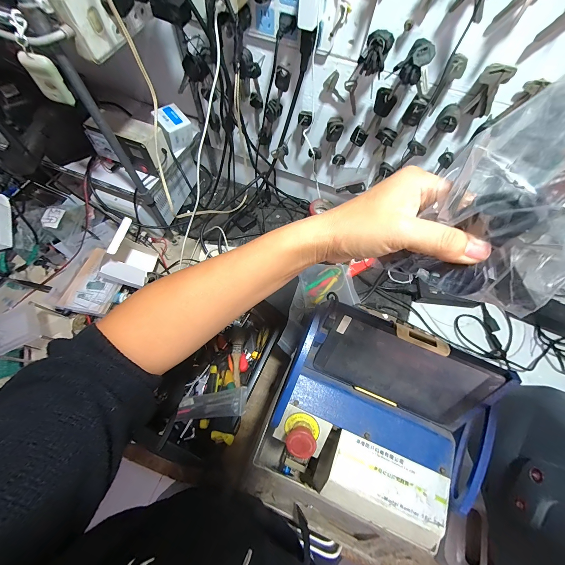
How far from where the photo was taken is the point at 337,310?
1.066 ft

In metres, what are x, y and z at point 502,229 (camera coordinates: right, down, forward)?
(0.123, -0.029, 0.143)

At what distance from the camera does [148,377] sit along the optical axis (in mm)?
220

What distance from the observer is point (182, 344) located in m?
0.219

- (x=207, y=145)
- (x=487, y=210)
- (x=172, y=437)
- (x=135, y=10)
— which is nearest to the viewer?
(x=487, y=210)

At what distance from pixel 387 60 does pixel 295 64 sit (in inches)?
6.46

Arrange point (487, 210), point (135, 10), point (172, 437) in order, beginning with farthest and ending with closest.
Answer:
point (172, 437) → point (135, 10) → point (487, 210)

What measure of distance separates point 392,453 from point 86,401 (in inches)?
14.18

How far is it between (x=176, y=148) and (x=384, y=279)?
0.632m

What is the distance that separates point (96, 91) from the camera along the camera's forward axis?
1.962 ft

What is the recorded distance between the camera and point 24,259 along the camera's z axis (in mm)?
684

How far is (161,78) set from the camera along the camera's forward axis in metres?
0.615

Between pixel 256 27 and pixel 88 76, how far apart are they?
39.7 centimetres

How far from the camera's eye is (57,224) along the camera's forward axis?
2.043 feet

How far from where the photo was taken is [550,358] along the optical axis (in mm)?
630

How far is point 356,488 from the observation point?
32.7cm

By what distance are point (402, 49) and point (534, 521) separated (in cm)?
70.6

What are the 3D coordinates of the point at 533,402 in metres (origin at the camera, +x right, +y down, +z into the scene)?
(0.403, 0.193, 0.411)

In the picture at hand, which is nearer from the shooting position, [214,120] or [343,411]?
[343,411]

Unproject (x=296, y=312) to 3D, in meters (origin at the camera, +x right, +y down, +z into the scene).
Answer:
(0.028, 0.059, 0.510)

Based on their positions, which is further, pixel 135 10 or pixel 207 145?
pixel 207 145

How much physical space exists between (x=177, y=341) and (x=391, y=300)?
0.611 metres
